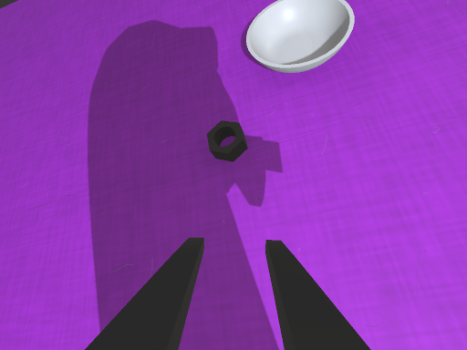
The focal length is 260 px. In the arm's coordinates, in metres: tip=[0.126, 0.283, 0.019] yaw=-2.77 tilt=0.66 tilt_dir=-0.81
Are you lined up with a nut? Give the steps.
Nut: pixel (224, 133)
Spot straight below the gripper: (252, 254)
Error right in the picture ≈ -0.019 m
Error up in the picture ≈ 0.088 m
Picture right, in the arm's axes = (cos(yaw), sin(yaw)) = (cos(-2.77), sin(-2.77)) = (-0.932, -0.363)
Picture up, in the arm's axes = (-sin(yaw), cos(yaw)) = (0.363, -0.932)
Move = error right * picture right + error up * picture up = -0.019 * (-0.932, -0.363) + 0.088 * (0.363, -0.932) = (0.050, -0.075) m
Target = tip + move = (0.126, 0.283) + (0.050, -0.075) = (0.176, 0.208) m
Length of the move = sqrt(0.050^2 + (-0.075)^2) = 0.090 m
Lined up (within 0.02 m)? 0.090 >= 0.02, so no
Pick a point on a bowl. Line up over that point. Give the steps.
Bowl: pixel (299, 34)
Spot straight below the gripper: (252, 254)
Error right in the picture ≈ 0.043 m
Error up in the picture ≈ 0.179 m
Picture right, in the arm's axes = (cos(yaw), sin(yaw)) = (cos(-2.77), sin(-2.77)) = (-0.932, -0.363)
Picture up, in the arm's axes = (-sin(yaw), cos(yaw)) = (0.363, -0.932)
Move = error right * picture right + error up * picture up = 0.043 * (-0.932, -0.363) + 0.179 * (0.363, -0.932) = (0.025, -0.182) m
Target = tip + move = (0.126, 0.283) + (0.025, -0.182) = (0.151, 0.101) m
Length of the move = sqrt(0.025^2 + (-0.182)^2) = 0.184 m
Lined up before moving (within 0.02 m)? 0.184 >= 0.02, so no
